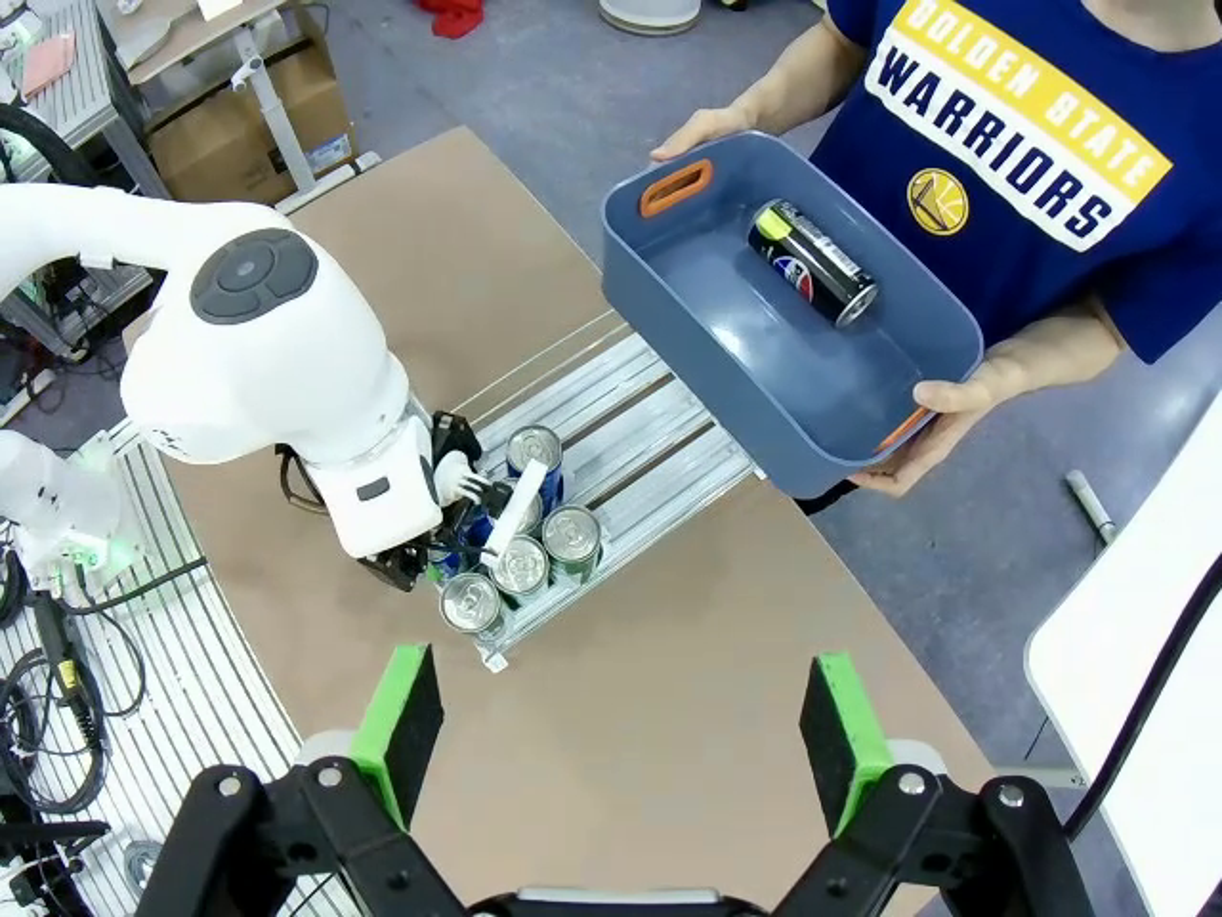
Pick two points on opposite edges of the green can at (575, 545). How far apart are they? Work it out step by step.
Physical span ≈ 5.0 cm
Endpoints: (545, 545), (602, 545)
Span in pixels = 602 - 545 = 57 px
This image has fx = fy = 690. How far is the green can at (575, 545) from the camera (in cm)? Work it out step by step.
Depth = focal length * physical span / span in pixels = 690 * 5.0 / 57 = 60.5 cm
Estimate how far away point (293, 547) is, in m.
0.716
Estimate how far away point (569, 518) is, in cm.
59.9
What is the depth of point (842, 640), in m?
0.712
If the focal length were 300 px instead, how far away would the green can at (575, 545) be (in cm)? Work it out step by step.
Depth = focal length * physical span / span in pixels = 300 * 5.0 / 57 = 26.3 cm
